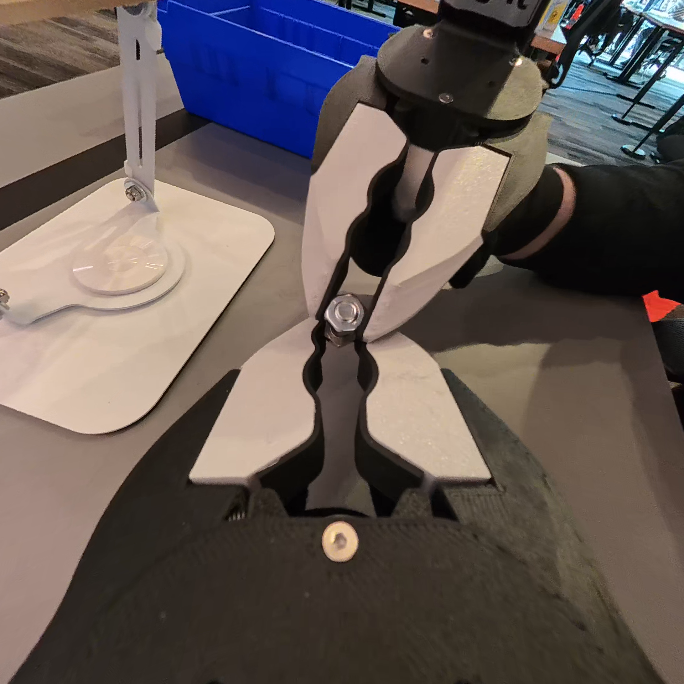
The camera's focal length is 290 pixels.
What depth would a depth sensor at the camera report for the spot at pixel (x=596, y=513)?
18.9 centimetres.
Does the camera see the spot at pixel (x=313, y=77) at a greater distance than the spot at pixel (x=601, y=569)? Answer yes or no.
Yes.
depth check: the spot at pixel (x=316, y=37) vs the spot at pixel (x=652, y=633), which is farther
The spot at pixel (x=316, y=37).
